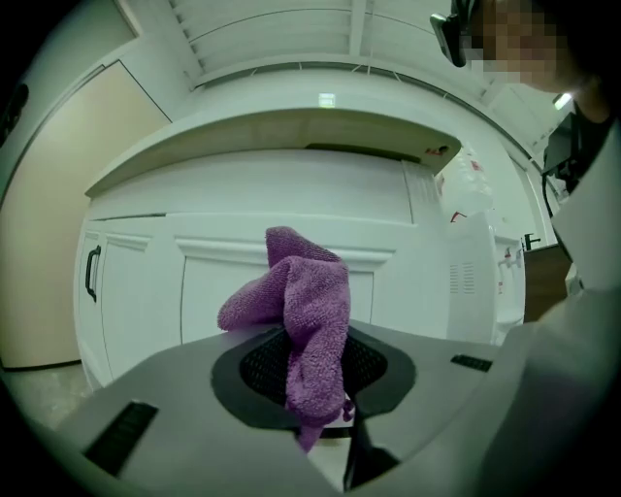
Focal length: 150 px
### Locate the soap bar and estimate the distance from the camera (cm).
can't see any soap bar

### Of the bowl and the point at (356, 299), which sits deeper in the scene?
can't see any bowl

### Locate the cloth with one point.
(305, 312)

